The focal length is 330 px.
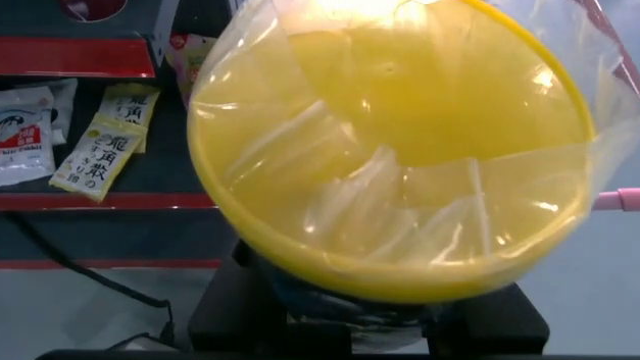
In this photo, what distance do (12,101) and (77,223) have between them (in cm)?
48.0

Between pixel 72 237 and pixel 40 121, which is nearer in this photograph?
pixel 40 121

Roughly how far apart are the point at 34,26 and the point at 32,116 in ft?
1.667

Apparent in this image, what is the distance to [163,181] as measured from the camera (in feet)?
2.465

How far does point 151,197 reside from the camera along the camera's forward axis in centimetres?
74.4

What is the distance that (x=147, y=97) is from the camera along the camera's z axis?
32.40 inches

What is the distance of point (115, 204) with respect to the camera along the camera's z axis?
0.745m

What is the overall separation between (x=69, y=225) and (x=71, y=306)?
252mm

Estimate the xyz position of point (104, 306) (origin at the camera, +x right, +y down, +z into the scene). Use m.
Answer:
(-0.676, 0.398, 1.067)

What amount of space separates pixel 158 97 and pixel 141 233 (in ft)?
1.599

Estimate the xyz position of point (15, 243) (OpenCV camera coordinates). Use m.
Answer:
(-0.961, 0.200, 1.078)

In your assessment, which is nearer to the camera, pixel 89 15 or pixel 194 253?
pixel 89 15

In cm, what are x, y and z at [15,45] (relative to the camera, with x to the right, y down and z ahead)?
(-32.5, -14.4, 36.6)

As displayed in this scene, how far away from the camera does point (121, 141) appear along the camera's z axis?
30.02 inches

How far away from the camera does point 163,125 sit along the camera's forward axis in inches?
32.02

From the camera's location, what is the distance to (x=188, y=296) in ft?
3.533

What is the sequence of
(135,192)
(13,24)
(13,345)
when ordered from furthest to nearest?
(13,345) → (135,192) → (13,24)

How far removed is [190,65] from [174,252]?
624 millimetres

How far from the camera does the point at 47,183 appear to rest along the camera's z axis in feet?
2.397

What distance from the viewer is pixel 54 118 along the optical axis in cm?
77.2

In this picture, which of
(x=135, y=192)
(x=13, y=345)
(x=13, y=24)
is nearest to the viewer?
(x=13, y=24)

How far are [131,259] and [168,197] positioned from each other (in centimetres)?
46.4

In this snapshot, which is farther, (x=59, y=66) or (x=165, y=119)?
(x=165, y=119)
